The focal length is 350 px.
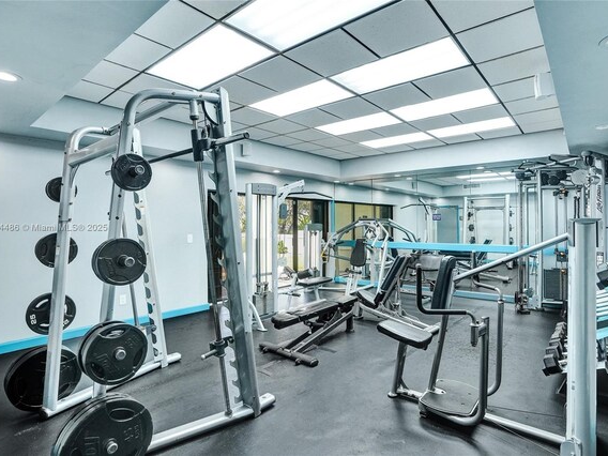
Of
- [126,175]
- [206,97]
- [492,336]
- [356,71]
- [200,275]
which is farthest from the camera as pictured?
[200,275]

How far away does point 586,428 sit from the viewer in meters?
1.55

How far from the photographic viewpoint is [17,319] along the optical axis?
373 centimetres

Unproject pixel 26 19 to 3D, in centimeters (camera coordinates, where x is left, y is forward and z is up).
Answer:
(133, 169, 100)

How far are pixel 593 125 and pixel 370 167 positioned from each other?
13.3 ft

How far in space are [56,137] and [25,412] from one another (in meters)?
2.78

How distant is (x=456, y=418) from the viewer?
2123 mm

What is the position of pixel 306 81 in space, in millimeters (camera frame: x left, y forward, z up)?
(-30, 3360, 1420)

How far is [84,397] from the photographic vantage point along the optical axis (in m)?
2.59

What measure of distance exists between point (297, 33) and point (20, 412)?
10.9ft

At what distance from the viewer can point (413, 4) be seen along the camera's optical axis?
218cm

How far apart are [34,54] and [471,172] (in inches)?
246

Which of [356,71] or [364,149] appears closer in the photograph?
[356,71]

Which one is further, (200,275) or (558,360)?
(200,275)

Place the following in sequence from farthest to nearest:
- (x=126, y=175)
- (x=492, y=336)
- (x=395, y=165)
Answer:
(x=395, y=165)
(x=492, y=336)
(x=126, y=175)

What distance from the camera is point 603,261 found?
3365 millimetres

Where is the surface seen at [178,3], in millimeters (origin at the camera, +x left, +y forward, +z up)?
(779, 2169, 1394)

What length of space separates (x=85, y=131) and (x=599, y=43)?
3.06 meters

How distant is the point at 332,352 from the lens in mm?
3509

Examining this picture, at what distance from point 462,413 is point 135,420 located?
188cm

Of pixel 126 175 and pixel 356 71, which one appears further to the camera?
pixel 356 71

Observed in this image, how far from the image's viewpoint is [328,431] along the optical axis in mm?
2126

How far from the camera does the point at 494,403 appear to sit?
243 centimetres
